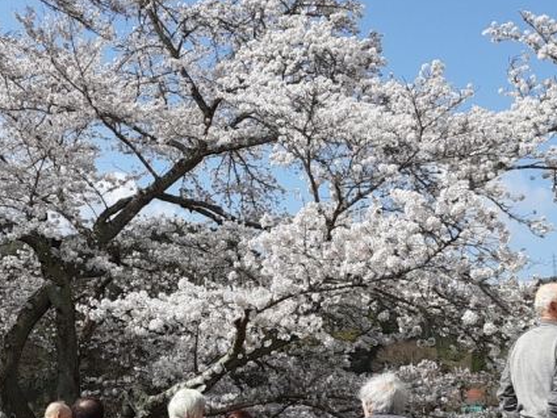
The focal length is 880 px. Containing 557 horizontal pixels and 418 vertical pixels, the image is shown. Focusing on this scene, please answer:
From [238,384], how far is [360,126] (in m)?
4.12

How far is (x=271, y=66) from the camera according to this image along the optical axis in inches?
360

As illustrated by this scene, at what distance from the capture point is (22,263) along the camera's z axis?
12.1 meters

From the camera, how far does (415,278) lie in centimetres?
723

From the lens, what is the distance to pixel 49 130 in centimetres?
1013

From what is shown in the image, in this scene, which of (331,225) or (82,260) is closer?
(331,225)

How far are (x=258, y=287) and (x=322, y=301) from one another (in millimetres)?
734

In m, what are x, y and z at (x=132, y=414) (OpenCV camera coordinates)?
(-1.66, 2.34, 9.75)

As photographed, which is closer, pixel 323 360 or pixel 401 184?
pixel 401 184

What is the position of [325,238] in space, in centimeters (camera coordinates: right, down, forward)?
(40, 26, 762)

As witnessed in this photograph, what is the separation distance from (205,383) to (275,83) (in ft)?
9.99

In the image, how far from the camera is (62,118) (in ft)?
33.0

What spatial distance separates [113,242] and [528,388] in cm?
789

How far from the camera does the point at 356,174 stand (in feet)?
26.6

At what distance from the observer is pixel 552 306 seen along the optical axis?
4.30 metres

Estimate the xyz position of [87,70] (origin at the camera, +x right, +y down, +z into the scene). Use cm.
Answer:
(-217, -157, 995)

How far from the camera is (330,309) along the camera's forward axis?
8607 millimetres

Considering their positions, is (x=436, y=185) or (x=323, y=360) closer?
(x=436, y=185)

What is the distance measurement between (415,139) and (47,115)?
4404 mm

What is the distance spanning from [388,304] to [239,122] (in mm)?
3499

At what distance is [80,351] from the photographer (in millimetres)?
11820
